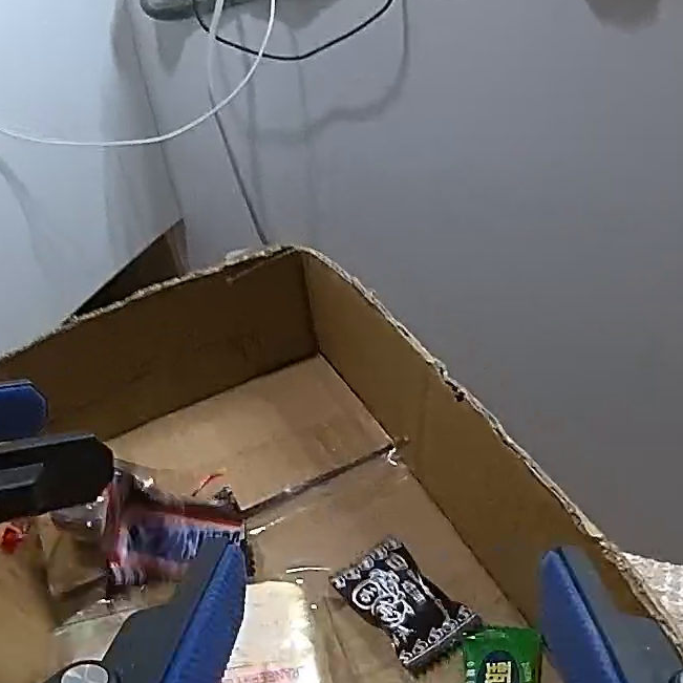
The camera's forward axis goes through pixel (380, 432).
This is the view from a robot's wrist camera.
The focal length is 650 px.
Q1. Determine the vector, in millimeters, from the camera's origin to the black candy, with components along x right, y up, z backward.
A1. (6, -68, -204)

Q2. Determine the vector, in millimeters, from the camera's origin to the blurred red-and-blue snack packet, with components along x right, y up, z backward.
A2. (-75, -45, -195)

